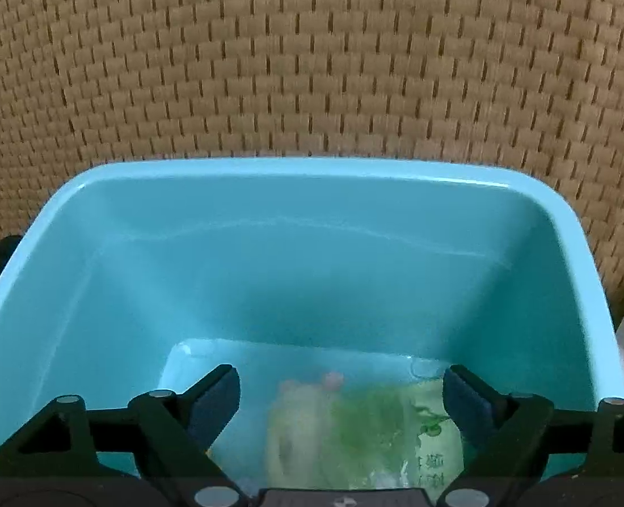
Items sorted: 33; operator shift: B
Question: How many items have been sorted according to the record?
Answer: 33 items

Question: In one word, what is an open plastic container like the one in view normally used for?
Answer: Storage

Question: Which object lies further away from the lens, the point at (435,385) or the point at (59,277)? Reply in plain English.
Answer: Between the point at (435,385) and the point at (59,277), the more distant from the lens is the point at (435,385).

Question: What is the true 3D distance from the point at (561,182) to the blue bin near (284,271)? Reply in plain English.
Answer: distance from the point at (561,182) to the blue bin near (284,271) is roughly 6.8 in

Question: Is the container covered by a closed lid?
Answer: No, it is open.

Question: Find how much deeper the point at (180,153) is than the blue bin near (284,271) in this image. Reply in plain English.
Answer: From the camera, the point at (180,153) is more distant than the blue bin near (284,271) by 1.5 in.

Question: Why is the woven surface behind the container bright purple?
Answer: The woven surface is not purple; it is tan.

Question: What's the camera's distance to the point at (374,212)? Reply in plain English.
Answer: From the viewpoint of this photo, the point at (374,212) is 7.6 in away.

